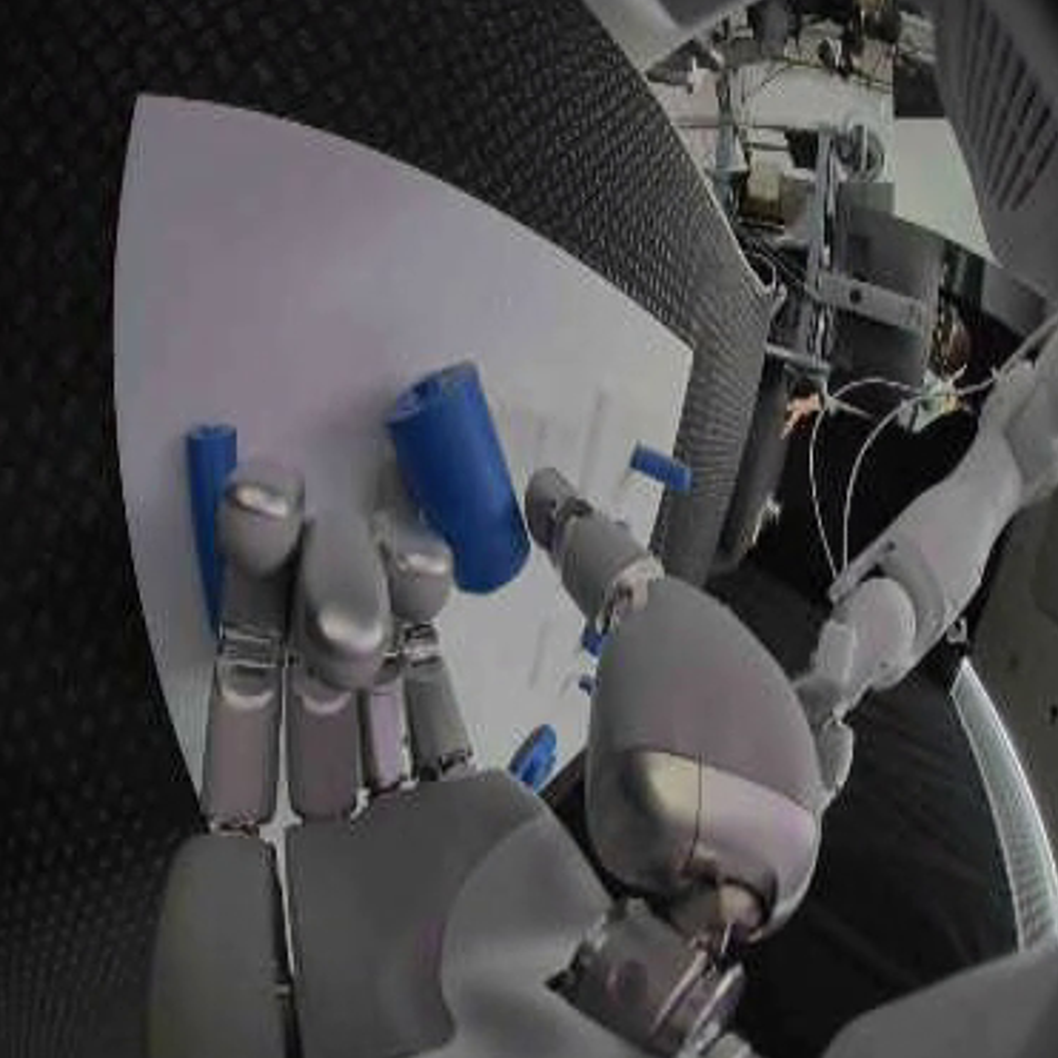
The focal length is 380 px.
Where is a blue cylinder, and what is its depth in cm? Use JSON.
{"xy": [452, 460], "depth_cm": 11.9}
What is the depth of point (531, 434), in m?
0.188
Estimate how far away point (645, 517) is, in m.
0.327
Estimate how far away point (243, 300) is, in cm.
8.8
